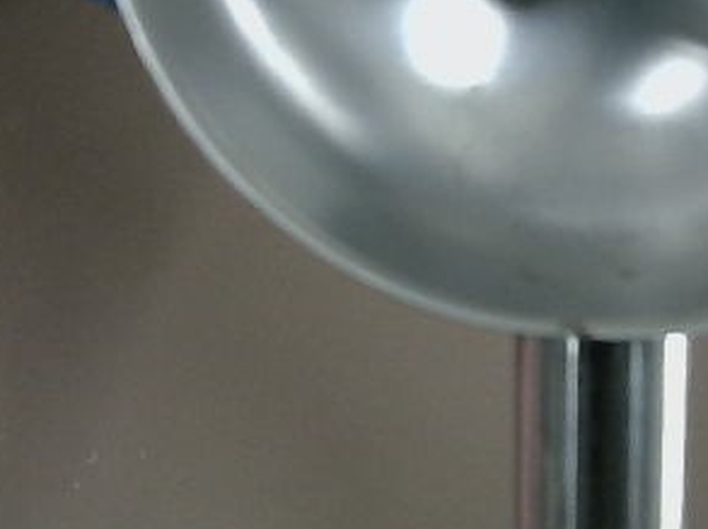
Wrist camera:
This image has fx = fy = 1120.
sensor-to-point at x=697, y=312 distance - 11.2 cm.
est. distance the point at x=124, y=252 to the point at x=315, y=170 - 19.2 cm.
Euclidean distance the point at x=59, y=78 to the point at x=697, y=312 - 21.7 cm.
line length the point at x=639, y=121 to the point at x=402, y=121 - 2.9 cm.
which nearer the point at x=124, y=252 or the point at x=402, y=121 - The point at x=402, y=121.
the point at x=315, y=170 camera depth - 12.5 cm.
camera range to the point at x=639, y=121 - 13.1 cm.
